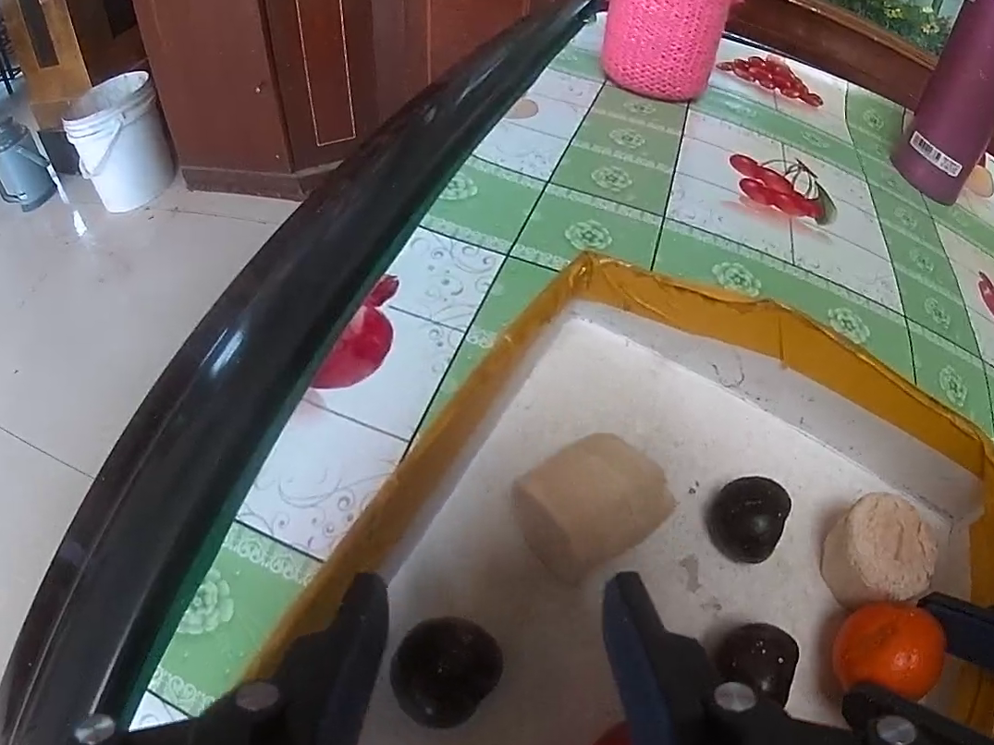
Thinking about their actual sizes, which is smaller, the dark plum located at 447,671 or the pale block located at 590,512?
The dark plum.
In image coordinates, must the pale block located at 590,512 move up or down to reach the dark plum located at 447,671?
Down.
